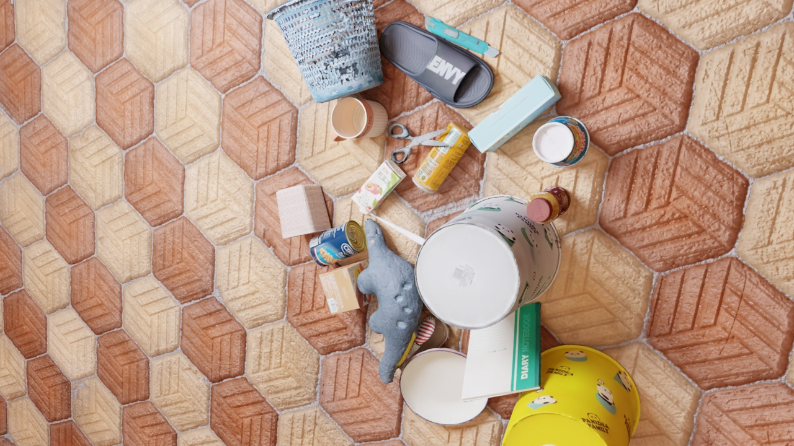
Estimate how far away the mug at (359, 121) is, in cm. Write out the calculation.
Endpoints: (330, 118), (388, 118)
True size ≈ 12.0 cm
Size in the image = 388 − 330 = 58 px
Focal length ≈ 570 px
Distance = focal length × true size / size in the image = 570 × 12.0 / 58 = 117.9 cm
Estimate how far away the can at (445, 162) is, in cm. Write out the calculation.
Endpoints: (464, 127), (420, 189)
True size ≈ 15.3 cm
Size in the image = √((464 − 420)² + (189 − 127)²) = 76 px
Distance = focal length × true size / size in the image = 570 × 15.3 / 76 = 114.8 cm
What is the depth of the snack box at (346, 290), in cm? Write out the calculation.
Endpoints: (319, 278), (368, 263)
True size ≈ 11.3 cm
Size in the image = √((368 − 319)² + (278 − 263)²) = 51 px
Distance = focal length × true size / size in the image = 570 × 11.3 / 51 = 126.3 cm
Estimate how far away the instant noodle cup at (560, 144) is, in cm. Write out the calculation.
Endpoints: (532, 141), (589, 141)
True size ≈ 10.3 cm
Size in the image = 589 − 532 = 57 px
Distance = focal length × true size / size in the image = 570 × 10.3 / 57 = 103.0 cm
